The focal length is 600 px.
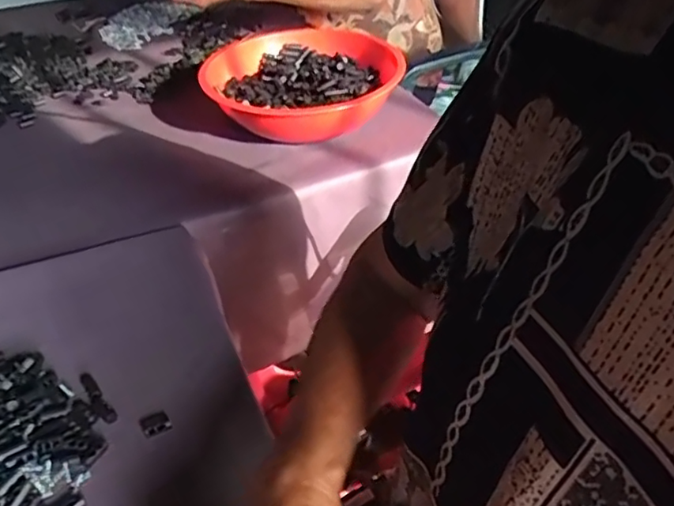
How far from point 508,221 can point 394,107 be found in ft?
1.731

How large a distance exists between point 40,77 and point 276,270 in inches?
19.73

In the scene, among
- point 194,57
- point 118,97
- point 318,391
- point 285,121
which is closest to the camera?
point 318,391

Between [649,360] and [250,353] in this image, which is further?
[250,353]

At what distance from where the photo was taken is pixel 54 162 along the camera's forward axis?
74.5cm

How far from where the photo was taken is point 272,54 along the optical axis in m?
0.844

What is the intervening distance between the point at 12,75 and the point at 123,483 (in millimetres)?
730

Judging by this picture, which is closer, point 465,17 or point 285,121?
point 285,121

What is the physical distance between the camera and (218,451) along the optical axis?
1.340 ft

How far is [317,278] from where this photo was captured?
2.521 ft

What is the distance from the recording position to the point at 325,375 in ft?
1.182

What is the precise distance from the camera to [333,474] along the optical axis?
31.3 cm

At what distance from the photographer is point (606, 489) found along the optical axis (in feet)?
0.649

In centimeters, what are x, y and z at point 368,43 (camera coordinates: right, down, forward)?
(4.4, -29.3, 84.3)

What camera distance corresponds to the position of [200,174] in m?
0.726

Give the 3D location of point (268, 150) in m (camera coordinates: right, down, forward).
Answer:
(-0.085, -0.126, 0.743)

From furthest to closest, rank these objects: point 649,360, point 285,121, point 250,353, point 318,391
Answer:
point 250,353
point 285,121
point 318,391
point 649,360

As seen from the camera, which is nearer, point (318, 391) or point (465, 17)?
point (318, 391)

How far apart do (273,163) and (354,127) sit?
10.8cm

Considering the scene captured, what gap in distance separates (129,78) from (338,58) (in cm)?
33.9

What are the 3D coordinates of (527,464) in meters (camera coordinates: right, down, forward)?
(0.071, 0.079, 0.227)

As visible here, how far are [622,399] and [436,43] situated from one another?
0.990m

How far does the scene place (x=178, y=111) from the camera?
835 mm
